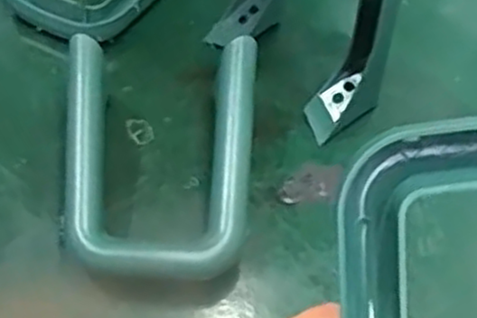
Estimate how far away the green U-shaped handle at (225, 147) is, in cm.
43.1
